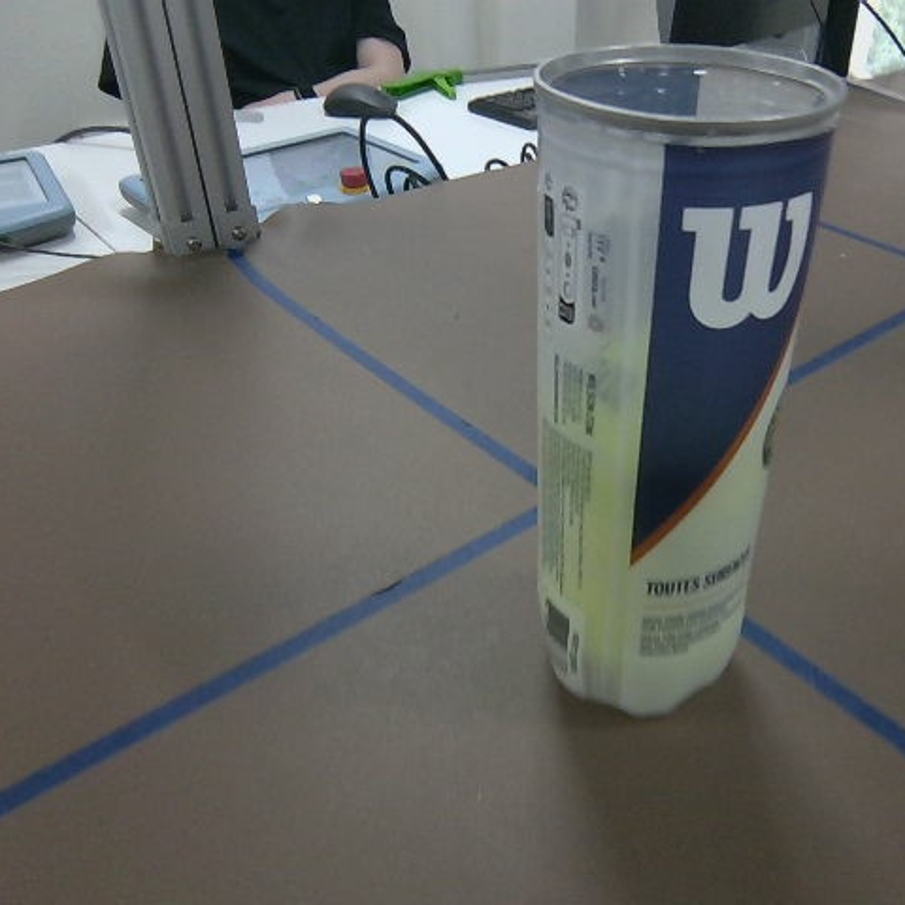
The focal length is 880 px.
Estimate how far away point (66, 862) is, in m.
0.277
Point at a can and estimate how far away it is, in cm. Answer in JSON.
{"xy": [681, 151], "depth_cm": 20.4}
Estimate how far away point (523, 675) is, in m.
0.333
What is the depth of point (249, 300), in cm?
54.1
